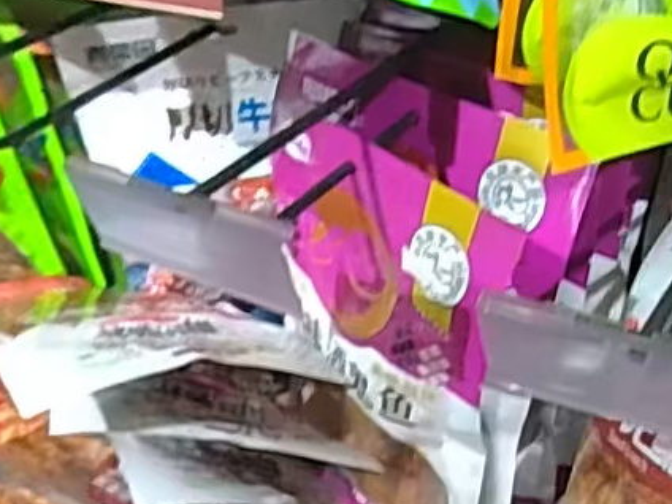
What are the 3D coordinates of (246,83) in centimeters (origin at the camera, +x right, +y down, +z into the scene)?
(-5.4, -10.3, 60.7)

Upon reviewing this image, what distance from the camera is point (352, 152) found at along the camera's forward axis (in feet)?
1.439

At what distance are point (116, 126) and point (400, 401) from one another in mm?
268

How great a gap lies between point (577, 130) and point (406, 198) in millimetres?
130

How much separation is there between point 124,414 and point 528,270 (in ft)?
0.702

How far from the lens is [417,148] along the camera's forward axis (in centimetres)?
48.3

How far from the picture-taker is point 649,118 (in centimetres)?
29.8

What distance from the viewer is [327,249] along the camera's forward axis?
0.496 m

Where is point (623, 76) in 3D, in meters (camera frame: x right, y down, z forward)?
(0.086, -0.052, 0.287)

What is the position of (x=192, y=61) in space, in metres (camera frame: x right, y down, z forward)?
(-0.086, -0.114, 0.600)

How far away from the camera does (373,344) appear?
464 mm

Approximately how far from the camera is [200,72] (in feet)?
1.980

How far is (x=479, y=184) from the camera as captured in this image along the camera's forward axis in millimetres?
462

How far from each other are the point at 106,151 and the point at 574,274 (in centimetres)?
31.1

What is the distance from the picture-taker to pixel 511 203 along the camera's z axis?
1.482 feet

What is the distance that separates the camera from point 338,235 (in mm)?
486
